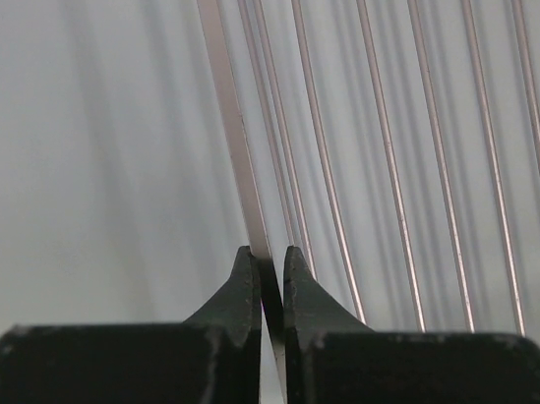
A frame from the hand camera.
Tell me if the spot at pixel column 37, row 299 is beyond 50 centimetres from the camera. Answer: No
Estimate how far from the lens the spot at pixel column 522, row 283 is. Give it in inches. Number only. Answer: 8.7
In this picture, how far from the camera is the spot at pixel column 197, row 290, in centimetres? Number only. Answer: 22.7
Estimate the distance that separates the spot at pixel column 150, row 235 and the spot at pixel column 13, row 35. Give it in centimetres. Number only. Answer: 13.7
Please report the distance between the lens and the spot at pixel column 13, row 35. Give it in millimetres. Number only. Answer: 223
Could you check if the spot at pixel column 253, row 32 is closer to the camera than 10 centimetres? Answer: No
